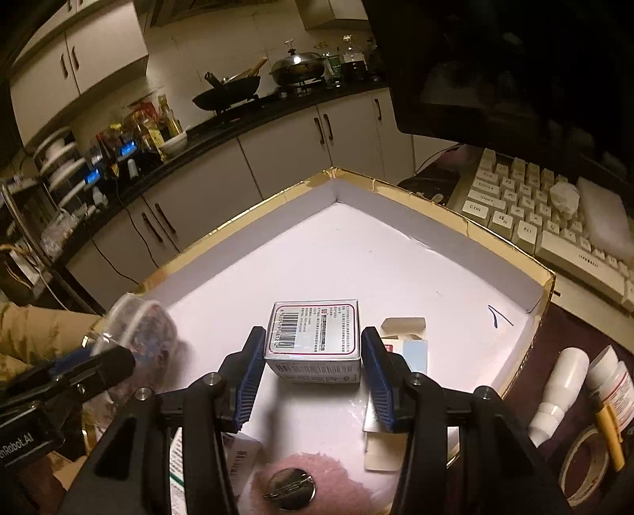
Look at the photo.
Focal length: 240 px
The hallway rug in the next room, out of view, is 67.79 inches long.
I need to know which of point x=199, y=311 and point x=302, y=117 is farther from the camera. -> Point x=302, y=117
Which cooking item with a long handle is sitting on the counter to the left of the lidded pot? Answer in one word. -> Wok
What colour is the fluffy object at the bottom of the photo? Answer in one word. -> Pink
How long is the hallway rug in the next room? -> 67.79 inches
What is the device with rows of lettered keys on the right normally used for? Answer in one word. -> Typing
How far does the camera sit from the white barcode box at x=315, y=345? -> 4 inches
